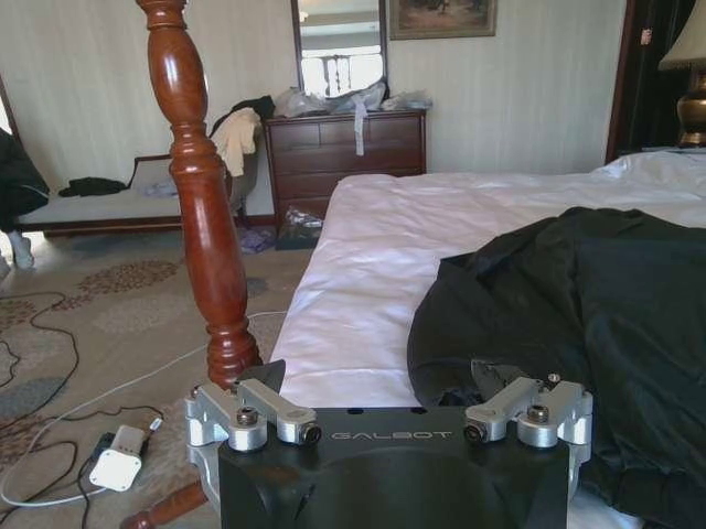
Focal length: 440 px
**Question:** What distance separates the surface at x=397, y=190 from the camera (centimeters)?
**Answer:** around 155.4 centimeters

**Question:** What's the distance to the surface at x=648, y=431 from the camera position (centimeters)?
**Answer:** around 32.5 centimeters

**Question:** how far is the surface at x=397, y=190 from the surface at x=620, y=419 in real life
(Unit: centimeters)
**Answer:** around 128.0 centimeters

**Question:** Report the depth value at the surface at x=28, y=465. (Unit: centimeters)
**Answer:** around 123.4 centimeters

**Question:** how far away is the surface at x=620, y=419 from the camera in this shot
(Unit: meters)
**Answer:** around 0.341 meters

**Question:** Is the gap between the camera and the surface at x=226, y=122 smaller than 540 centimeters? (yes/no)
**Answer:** yes

